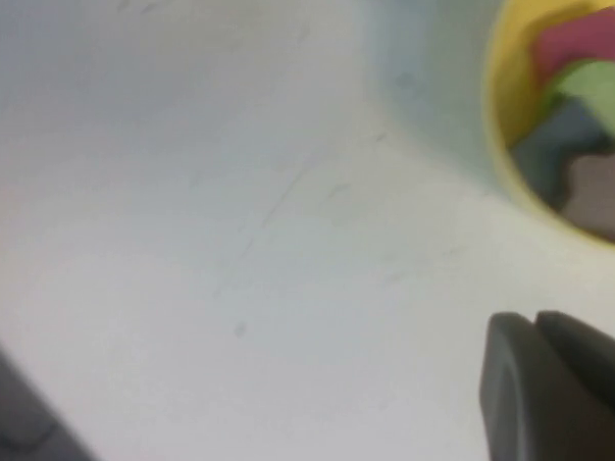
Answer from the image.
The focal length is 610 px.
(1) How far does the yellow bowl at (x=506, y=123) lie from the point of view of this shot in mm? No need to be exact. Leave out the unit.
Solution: 236
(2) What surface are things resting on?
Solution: They are on a pale, whitish surface with scattered small marks.
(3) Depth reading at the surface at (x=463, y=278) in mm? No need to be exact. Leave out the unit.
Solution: 245
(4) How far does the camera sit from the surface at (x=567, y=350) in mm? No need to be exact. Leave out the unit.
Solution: 97
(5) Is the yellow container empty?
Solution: No, it has several colored items in it.
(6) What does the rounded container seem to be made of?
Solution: It seems to be made of plastic.
